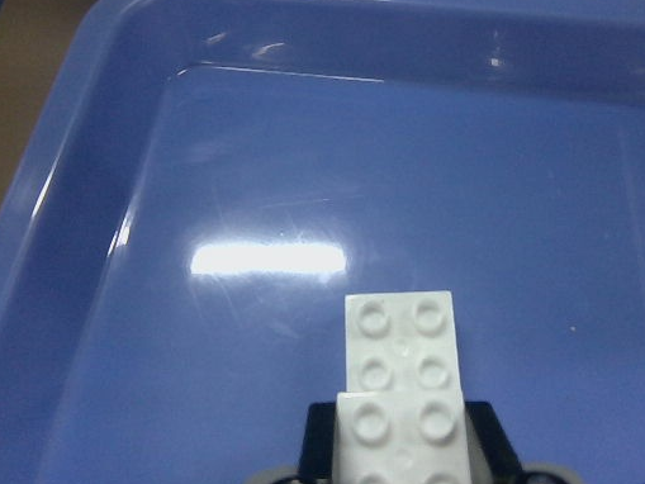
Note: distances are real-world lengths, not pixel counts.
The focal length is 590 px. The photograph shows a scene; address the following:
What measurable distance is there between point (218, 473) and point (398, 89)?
150mm

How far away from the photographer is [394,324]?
0.558ft

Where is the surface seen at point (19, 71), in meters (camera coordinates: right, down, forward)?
(-0.126, -0.071, 0.251)

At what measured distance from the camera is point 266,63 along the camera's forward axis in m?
0.234

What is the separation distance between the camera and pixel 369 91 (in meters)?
0.229

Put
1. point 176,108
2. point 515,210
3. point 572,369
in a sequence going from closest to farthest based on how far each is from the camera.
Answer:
point 572,369
point 515,210
point 176,108

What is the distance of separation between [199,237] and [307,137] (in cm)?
5.5

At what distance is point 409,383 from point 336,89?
0.122 metres

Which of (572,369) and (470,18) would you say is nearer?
(572,369)

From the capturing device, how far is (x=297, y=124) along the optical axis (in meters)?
0.225

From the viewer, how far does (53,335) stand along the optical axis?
191 millimetres

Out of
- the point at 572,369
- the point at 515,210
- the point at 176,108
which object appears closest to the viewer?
the point at 572,369

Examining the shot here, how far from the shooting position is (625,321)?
185mm

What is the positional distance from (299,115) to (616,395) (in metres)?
0.146

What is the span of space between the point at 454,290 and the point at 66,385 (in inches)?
5.06

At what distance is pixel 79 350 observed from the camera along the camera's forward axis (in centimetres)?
19.8

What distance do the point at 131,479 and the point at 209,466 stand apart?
0.024 metres

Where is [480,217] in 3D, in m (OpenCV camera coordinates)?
(0.056, -0.009, 0.204)

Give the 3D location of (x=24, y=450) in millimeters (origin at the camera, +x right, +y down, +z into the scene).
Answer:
(-89, 62, 182)

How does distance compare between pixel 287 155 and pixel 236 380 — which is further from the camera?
pixel 287 155

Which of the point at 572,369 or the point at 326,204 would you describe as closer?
the point at 572,369

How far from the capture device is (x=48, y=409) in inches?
7.44

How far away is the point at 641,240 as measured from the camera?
19.5 cm
